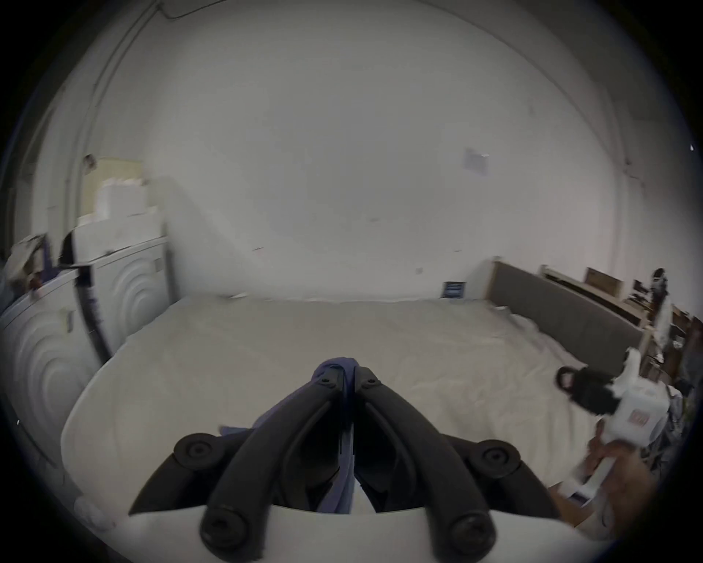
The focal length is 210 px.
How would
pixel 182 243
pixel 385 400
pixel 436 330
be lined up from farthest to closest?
pixel 182 243 → pixel 436 330 → pixel 385 400

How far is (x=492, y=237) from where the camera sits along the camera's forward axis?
49.97 inches

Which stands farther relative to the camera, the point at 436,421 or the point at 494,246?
the point at 494,246

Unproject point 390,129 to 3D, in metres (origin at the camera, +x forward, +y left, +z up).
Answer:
(0.966, -0.221, 0.868)

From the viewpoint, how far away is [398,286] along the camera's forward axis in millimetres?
1270

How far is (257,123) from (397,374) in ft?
4.52

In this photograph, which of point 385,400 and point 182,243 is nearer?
point 385,400

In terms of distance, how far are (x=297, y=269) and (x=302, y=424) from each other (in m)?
1.13

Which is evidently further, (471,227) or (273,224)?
(471,227)

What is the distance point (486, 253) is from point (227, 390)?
1646mm

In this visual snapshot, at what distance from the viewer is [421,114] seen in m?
0.95

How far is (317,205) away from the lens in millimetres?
1058

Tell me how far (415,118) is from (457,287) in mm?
1152

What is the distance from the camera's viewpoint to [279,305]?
39.35 inches

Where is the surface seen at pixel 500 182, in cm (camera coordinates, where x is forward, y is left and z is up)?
(114.4, -108.0, 72.3)

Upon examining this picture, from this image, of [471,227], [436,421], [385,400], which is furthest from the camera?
[471,227]

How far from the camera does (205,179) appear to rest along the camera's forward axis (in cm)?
90.5

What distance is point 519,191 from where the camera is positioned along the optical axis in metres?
1.18

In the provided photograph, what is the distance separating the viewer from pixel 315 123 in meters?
0.91

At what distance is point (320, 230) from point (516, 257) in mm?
1556

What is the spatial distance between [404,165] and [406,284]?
72.1 cm

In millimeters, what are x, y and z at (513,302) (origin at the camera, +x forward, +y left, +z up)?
(1035, -1006, -124)

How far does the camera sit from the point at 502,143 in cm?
104.3
